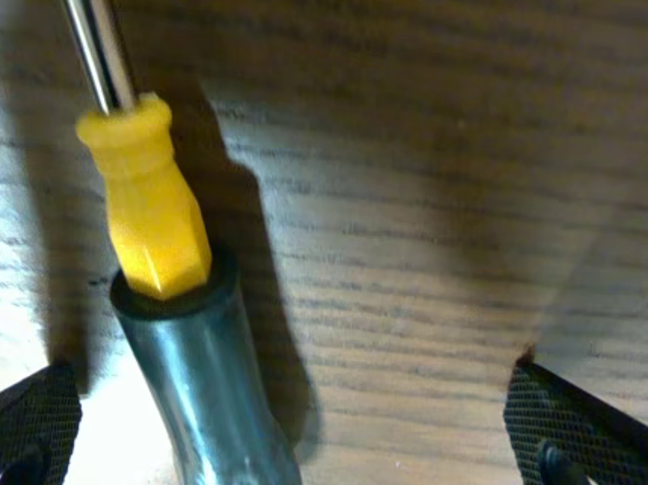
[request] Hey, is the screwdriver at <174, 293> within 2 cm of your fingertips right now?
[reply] No
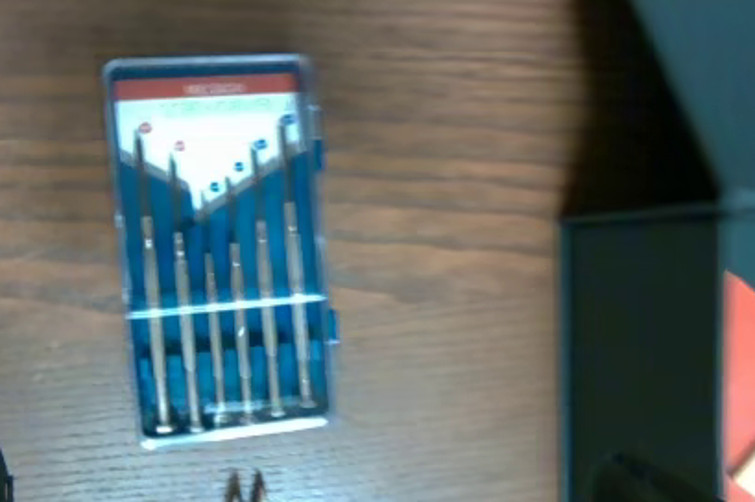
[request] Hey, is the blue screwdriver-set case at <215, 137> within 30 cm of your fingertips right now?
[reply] Yes
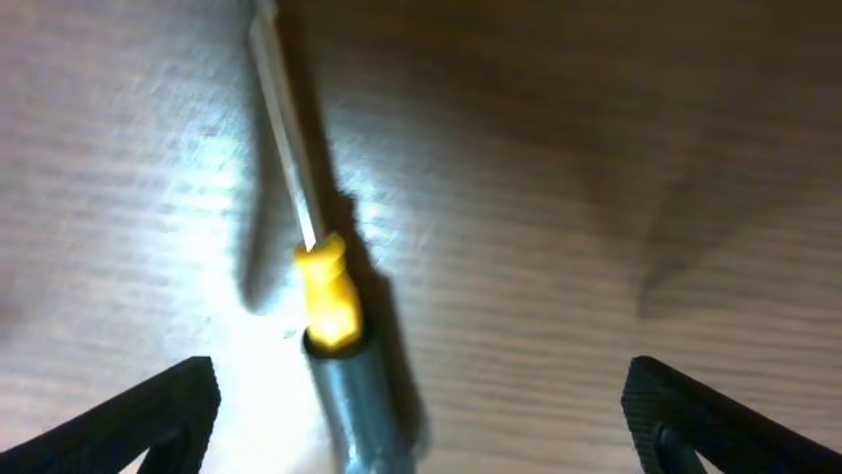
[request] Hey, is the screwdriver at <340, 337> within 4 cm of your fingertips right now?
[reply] Yes
